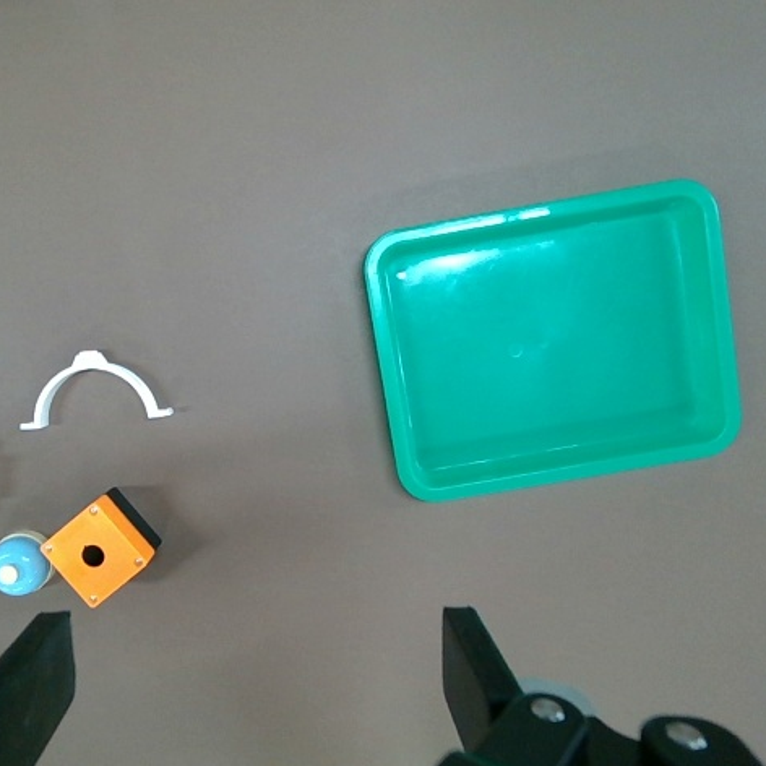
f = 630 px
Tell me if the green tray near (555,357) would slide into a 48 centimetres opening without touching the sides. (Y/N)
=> Y
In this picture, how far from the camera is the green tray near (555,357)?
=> Close to 62.1 centimetres.
